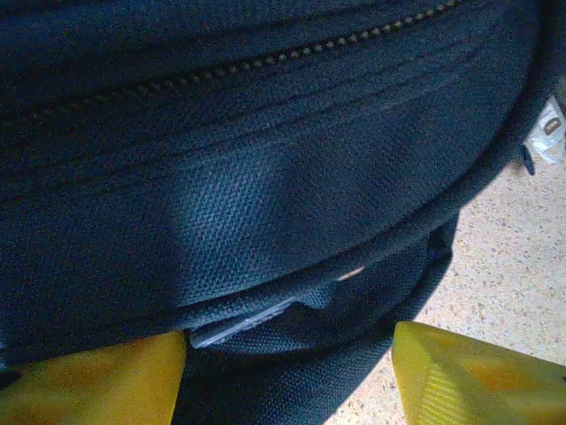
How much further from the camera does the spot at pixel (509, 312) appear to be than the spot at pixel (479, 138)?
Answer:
The spot at pixel (509, 312) sits 16.6 cm further back.
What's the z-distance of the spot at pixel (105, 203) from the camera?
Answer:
6.1 cm or so.
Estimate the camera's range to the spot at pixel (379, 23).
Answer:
About 6.5 cm from the camera.
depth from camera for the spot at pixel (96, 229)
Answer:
Maybe 6.2 cm.
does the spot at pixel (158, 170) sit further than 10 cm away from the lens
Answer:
no
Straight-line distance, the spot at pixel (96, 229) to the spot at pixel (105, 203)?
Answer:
Estimated: 0.5 cm.
